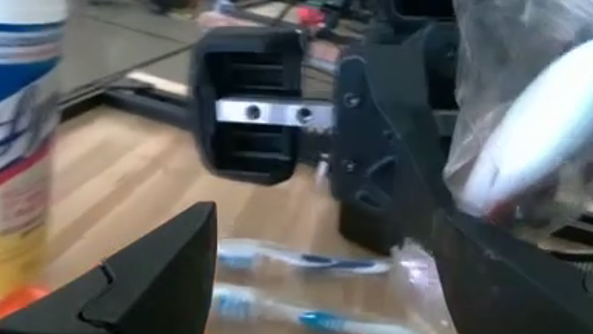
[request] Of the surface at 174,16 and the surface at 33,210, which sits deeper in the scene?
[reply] The surface at 174,16.
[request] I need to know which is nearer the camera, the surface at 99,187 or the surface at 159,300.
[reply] The surface at 159,300.
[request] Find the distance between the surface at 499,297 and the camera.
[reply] ~8.2 cm.
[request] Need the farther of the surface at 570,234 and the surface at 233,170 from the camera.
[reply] The surface at 570,234.
